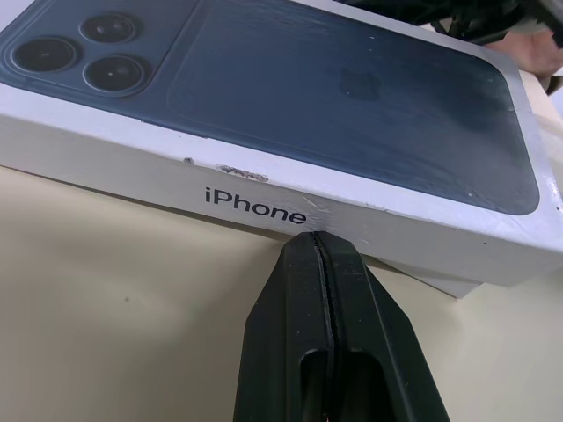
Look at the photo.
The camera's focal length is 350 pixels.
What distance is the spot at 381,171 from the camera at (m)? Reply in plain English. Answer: It's roughly 0.091 meters from the lens.
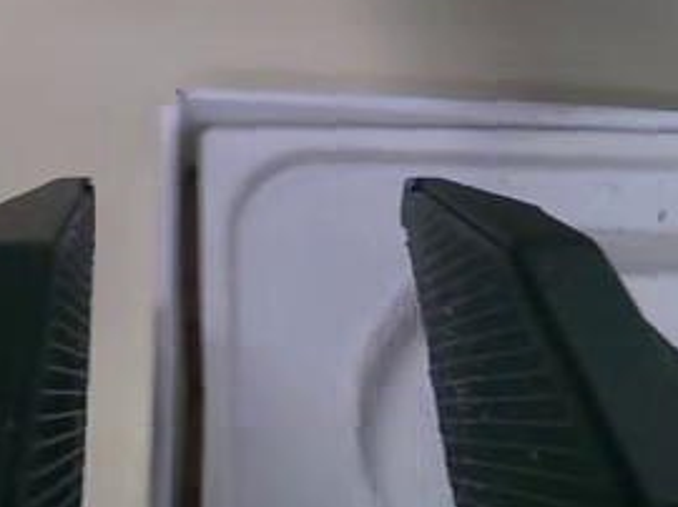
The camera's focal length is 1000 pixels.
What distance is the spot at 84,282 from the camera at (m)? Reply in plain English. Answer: It's roughly 0.085 meters from the lens.
